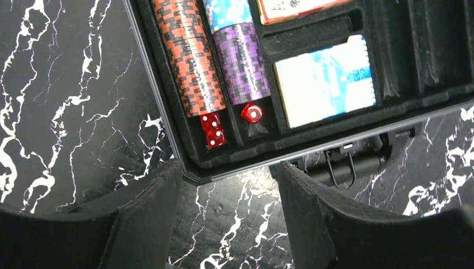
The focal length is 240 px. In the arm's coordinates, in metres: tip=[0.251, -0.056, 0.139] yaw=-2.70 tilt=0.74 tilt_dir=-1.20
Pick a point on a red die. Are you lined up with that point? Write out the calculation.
Red die: at (252, 111)
Spot straight below the gripper: (223, 140)
Offset right in the image ≈ 0.029 m
Offset up in the image ≈ 0.029 m
Image right, in the arm's axes = (cos(yaw), sin(yaw)) = (cos(-2.70), sin(-2.70)) = (-0.904, -0.427)
Image up, in the arm's axes = (-sin(yaw), cos(yaw)) = (0.427, -0.904)
Move = offset right × image right + offset up × image up = 0.029 × (-0.904, -0.427) + 0.029 × (0.427, -0.904) = (-0.014, -0.039) m
Goal = tip + move = (0.251, -0.056) + (-0.014, -0.039) = (0.237, -0.095) m
Length of the move = √((-0.014)² + (-0.039)²) = 0.041 m
Lined up (within 0.02 m)? 0.041 ≥ 0.02, so no
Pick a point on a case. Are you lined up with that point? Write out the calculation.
Case: at (417, 32)
Spot straight below the gripper: (223, 140)
Offset right in the image ≈ 0.192 m
Offset up in the image ≈ 0.108 m
Image right, in the arm's axes = (cos(yaw), sin(yaw)) = (cos(-2.70), sin(-2.70)) = (-0.904, -0.427)
Image up, in the arm's axes = (-sin(yaw), cos(yaw)) = (0.427, -0.904)
Move = offset right × image right + offset up × image up = 0.192 × (-0.904, -0.427) + 0.108 × (0.427, -0.904) = (-0.127, -0.180) m
Goal = tip + move = (0.251, -0.056) + (-0.127, -0.180) = (0.124, -0.236) m
Length of the move = √((-0.127)² + (-0.180)²) = 0.220 m
Lined up (within 0.02 m)? 0.220 ≥ 0.02, so no
